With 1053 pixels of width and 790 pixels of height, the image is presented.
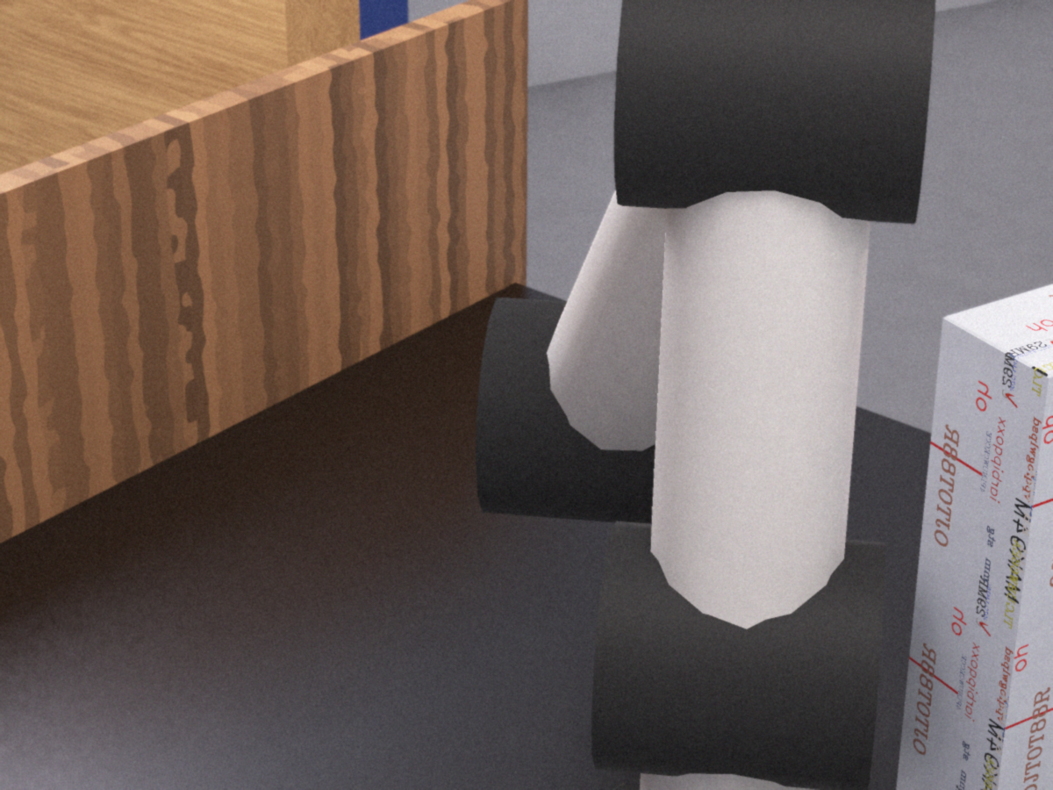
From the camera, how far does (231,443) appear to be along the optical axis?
1.391 metres

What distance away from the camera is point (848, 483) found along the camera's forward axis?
3.021 feet

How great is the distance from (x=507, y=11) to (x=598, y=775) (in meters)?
0.572

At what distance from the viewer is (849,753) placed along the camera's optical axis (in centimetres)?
91.7

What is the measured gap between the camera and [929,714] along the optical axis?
946mm

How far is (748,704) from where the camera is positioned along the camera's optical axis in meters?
0.914

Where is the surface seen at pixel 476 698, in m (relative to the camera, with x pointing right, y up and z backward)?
(-0.025, -0.150, -1.165)

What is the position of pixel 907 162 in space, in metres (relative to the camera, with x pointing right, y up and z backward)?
(0.135, 0.082, -0.833)

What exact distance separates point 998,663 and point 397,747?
1.116 ft

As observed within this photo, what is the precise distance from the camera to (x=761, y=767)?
0.930m

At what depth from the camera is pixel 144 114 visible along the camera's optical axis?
91.58 inches

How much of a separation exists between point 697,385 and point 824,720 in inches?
5.53

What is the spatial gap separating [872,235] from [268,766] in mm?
2518

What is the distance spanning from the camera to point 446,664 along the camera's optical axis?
1.191m

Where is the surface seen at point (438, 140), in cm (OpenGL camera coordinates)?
(-5.5, 16.0, -148.0)

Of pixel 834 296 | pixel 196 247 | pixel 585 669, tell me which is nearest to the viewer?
pixel 834 296

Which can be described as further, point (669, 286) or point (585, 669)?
point (585, 669)

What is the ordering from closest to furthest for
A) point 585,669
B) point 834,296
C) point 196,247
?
point 834,296, point 585,669, point 196,247

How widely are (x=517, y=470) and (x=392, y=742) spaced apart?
165 mm

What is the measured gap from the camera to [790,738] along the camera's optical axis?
0.916 m

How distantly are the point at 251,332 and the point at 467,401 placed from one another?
140 millimetres

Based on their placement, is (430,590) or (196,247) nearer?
(430,590)

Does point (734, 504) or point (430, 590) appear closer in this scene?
point (734, 504)
